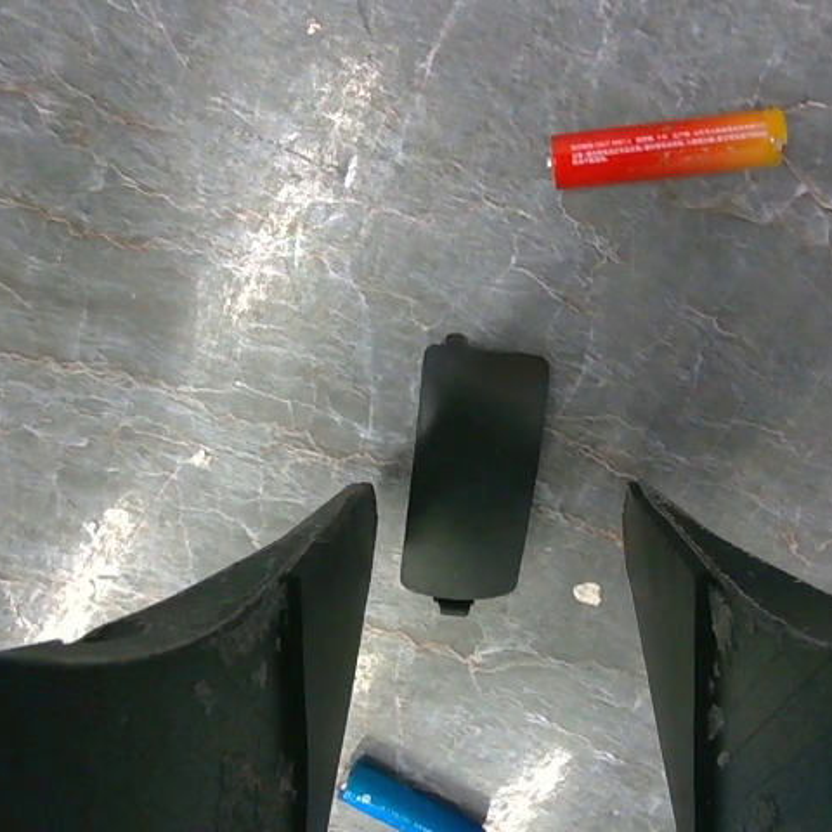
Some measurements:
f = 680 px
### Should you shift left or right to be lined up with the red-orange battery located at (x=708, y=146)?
Right.

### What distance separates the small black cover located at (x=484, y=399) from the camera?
5.7 inches.

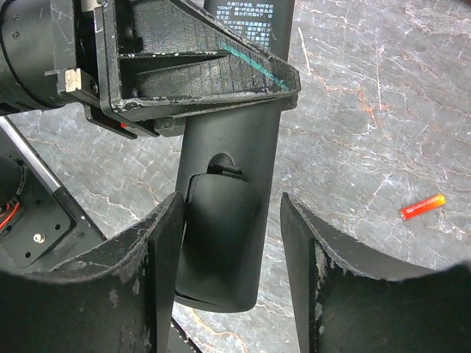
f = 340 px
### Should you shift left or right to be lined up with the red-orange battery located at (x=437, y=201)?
Right.

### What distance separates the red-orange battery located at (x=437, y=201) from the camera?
12.6 inches.

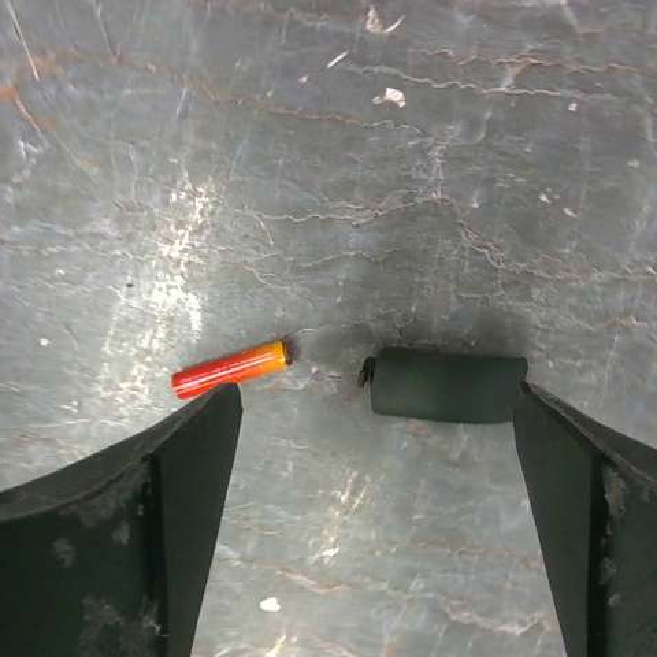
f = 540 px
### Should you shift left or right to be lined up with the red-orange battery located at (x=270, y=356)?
Left.

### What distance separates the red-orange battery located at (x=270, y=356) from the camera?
7.5 inches.

